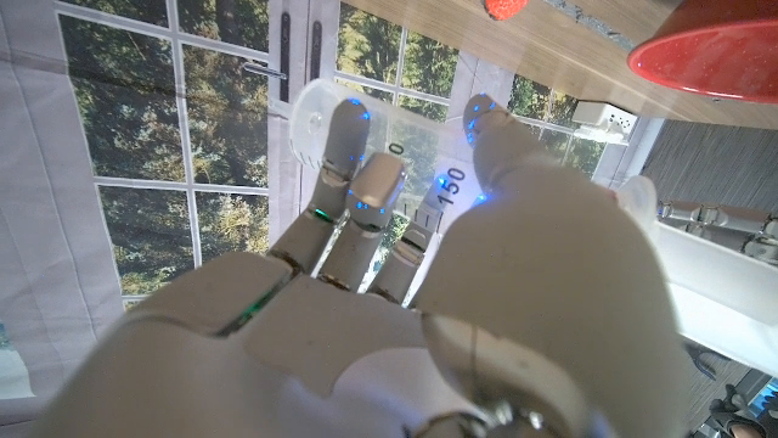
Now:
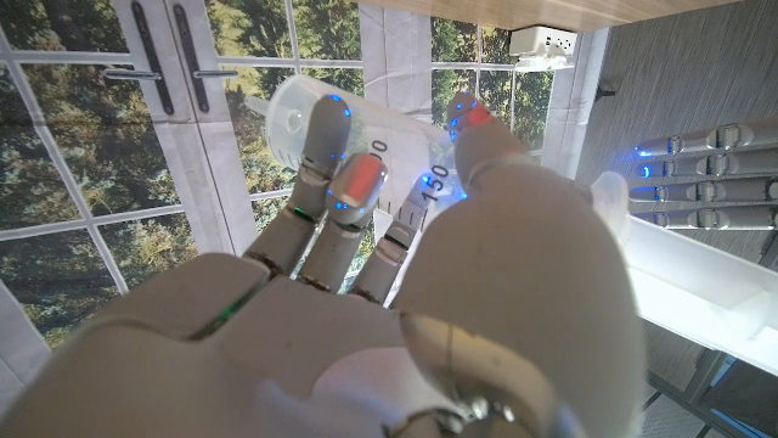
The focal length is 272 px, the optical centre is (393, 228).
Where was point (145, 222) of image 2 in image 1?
[234, 197]
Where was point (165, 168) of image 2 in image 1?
[265, 155]
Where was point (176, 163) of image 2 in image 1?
[275, 153]
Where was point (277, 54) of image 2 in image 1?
[383, 78]
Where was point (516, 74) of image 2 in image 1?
[572, 138]
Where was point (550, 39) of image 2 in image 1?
[613, 117]
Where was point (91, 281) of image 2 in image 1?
[174, 238]
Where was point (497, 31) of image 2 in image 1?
[566, 97]
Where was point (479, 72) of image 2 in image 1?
[543, 130]
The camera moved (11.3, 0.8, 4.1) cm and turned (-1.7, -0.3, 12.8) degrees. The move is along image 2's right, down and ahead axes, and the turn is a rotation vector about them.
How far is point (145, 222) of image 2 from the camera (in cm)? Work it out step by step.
In image 1: (234, 197)
Lens distortion: small
With the camera's turn undone = (234, 197) rotated by (1.7, 0.3, -12.8) degrees = (232, 225)
Shift in x = 232 - 145 = 87 px
Pixels from centre = 232 - 393 = -161 px
Depth = (focal length * move right - pixels from centre * move ahead) / shift = (272 * 11.3 - (-161) * 4.1) / 87 = (3073.6 - (-660.1)) / 87 = 3733.7 / 87 = 42.9 cm
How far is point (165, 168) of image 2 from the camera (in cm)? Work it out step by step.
In image 1: (265, 155)
Lens distortion: small
With the camera's turn undone = (265, 155) rotated by (1.7, 0.3, -12.8) degrees = (252, 177)
Shift in x = 252 - 165 = 87 px
Pixels from centre = 252 - 393 = -141 px
Depth = (focal length * move right - pixels from centre * move ahead) / shift = (272 * 11.3 - (-141) * 4.1) / 87 = (3073.6 - (-578.1)) / 87 = 3651.7 / 87 = 42.0 cm
